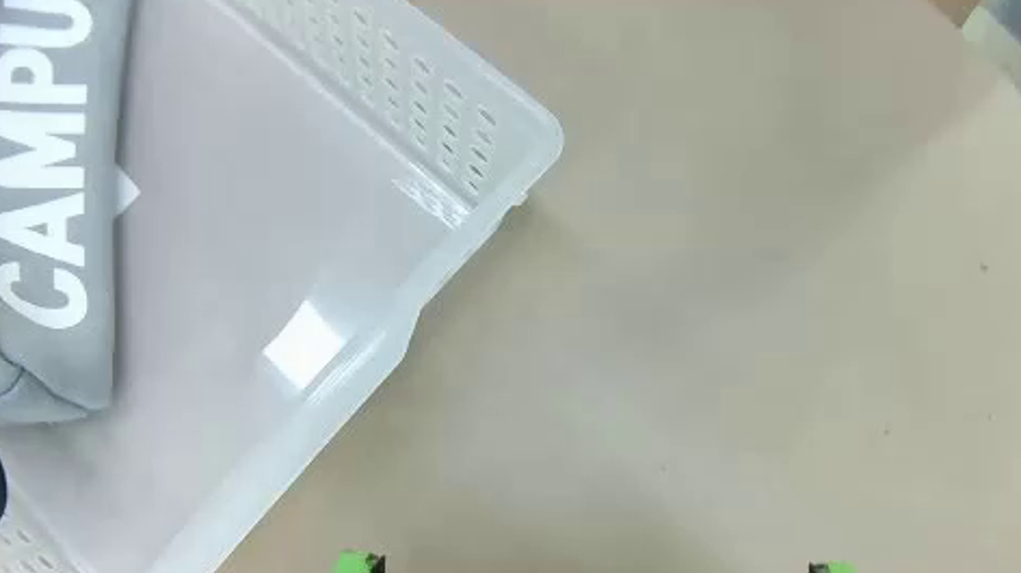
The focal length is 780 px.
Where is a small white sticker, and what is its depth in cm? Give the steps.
Position in the image: (299, 347)
Edges: (279, 373), (326, 322)
Span in pixels = √((326 − 279)² + (373 − 322)²) = 69 px
Real span ≈ 2.4 cm
Depth = focal length × real span / span in pixels = 780 × 2.4 / 69 = 27.1 cm
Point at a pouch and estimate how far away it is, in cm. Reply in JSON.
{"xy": [46, 167], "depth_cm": 23.1}
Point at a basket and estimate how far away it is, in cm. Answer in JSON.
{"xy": [399, 40], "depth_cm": 21.1}
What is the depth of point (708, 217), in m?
0.281
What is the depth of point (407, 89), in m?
0.232
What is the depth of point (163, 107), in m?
0.264
